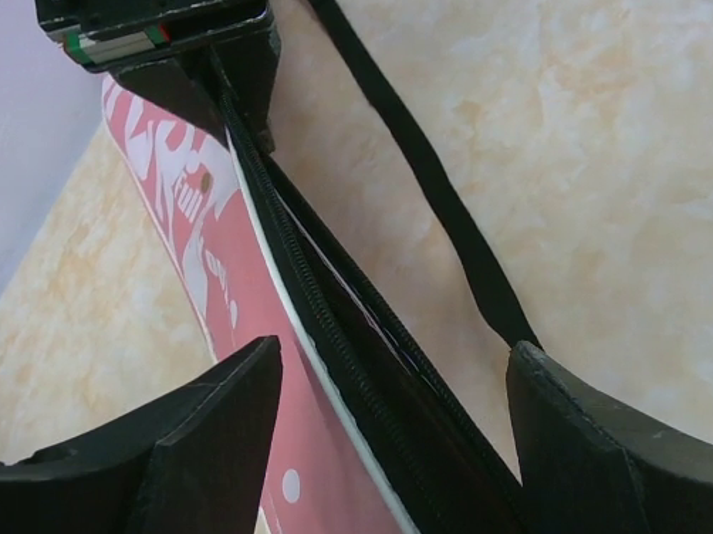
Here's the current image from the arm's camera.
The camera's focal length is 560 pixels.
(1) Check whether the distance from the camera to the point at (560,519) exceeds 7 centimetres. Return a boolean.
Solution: True
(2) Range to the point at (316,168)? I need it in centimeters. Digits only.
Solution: 39.8
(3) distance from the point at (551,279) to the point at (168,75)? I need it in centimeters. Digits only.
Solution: 19.6
